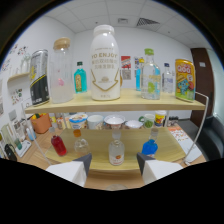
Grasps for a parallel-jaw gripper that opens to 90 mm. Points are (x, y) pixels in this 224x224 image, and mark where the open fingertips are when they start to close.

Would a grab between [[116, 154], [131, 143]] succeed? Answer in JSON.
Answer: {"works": false, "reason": "misses"}

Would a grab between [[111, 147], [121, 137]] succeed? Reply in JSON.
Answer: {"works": true}

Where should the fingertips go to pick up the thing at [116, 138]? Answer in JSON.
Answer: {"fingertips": [[107, 140], [125, 143]]}

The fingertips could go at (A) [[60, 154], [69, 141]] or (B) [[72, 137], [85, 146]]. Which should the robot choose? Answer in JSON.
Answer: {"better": "B", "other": "misses"}

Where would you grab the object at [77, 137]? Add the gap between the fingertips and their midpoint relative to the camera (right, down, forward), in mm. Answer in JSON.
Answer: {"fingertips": [[72, 142], [86, 138]], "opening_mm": 40, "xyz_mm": [-81, 70, 199]}

